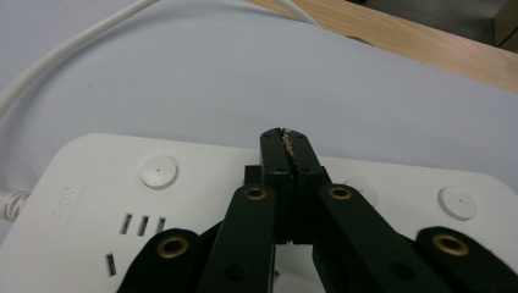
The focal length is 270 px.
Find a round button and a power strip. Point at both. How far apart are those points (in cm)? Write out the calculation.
Round button: at (159, 172), depth ≈ 11.0 cm
Power strip: at (126, 187), depth ≈ 10.7 cm
Gap across the image ≈ 1.4 cm
Depth gap = 11.0 - 10.7 = 0.3 cm
Straight-line distance = √(gap across the image² + depth gap²) = √(1.4² + 0.3²) = 1.4 cm
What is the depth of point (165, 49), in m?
0.20
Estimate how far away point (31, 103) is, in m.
0.17
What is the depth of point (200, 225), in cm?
10.1
